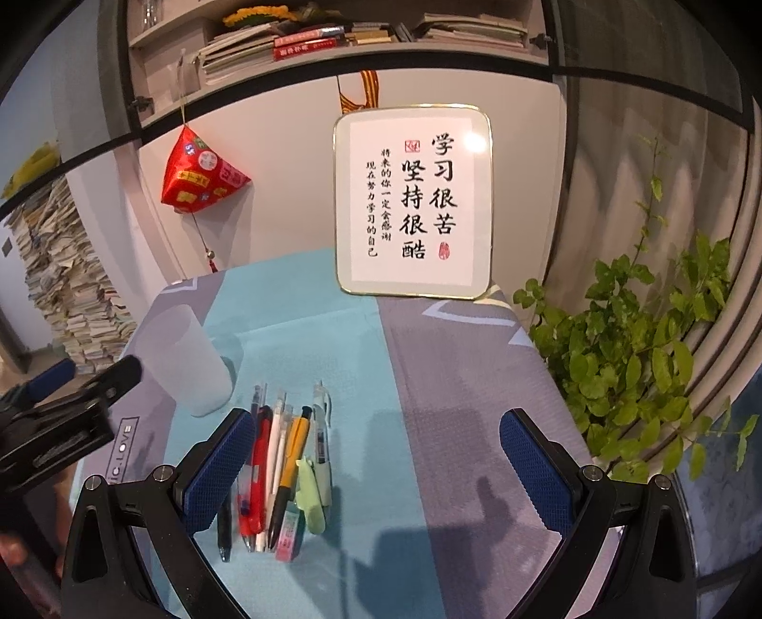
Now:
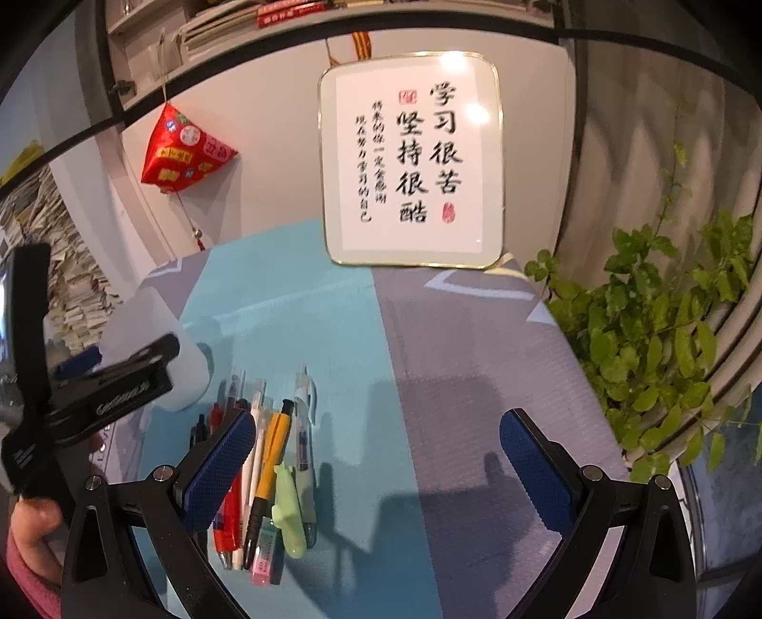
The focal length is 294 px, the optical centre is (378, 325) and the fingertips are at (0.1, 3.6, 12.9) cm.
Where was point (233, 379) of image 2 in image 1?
[255, 389]
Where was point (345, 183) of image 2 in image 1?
[355, 221]
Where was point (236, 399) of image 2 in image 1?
[259, 405]
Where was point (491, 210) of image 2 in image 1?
[481, 249]
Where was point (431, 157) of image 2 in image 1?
[430, 201]
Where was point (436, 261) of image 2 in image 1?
[432, 292]
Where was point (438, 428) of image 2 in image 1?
[435, 434]
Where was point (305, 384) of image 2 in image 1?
[321, 394]
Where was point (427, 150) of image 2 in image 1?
[428, 195]
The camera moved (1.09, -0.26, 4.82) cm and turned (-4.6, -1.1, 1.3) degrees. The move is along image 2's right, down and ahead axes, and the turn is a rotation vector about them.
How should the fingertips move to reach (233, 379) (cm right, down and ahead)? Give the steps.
Same point in image 1: (255, 389)
Lens distortion: too large to triangulate
Depth by eye ≈ 23.9 cm
Right of the camera ≈ -13.1 cm
Down from the camera ≈ 4.9 cm
Offset = (right, down, depth) − fingertips = (-13.1, 4.9, 23.9) − (0.1, 3.6, 12.9) = (-13.2, 1.3, 11.0) cm
Would closing now pinch that exact spot? no
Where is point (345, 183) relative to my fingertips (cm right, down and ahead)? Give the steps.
Same point in image 1: (355, 221)
Lens distortion: too large to triangulate
Depth by eye ≈ 28.5 cm
Right of the camera ≈ -3.5 cm
Down from the camera ≈ -15.1 cm
Offset = (right, down, depth) − fingertips = (-3.5, -15.1, 28.5) − (0.1, 3.6, 12.9) = (-3.6, -18.7, 15.6) cm
Would closing now pinch that exact spot? no
